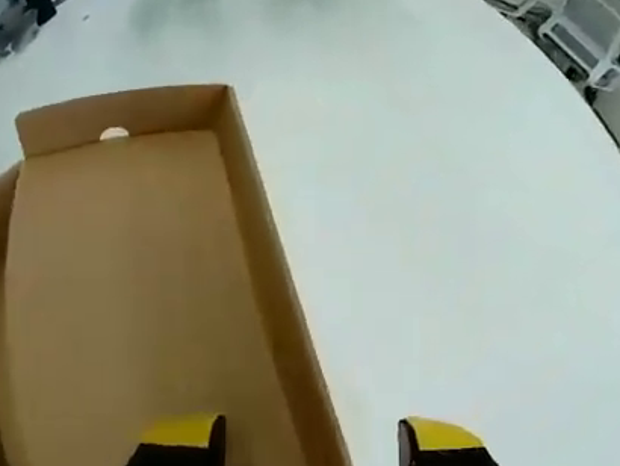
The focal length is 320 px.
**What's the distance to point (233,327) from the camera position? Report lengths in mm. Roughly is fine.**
156 millimeters.

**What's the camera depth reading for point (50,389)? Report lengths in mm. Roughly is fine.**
107 millimeters.

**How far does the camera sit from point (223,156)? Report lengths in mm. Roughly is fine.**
199 millimeters.

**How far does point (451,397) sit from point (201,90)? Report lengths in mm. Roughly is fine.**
265 millimeters.

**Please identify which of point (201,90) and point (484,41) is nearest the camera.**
Point (201,90).

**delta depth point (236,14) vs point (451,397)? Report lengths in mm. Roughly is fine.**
194 millimeters.

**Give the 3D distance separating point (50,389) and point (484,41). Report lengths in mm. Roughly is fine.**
637 millimeters.

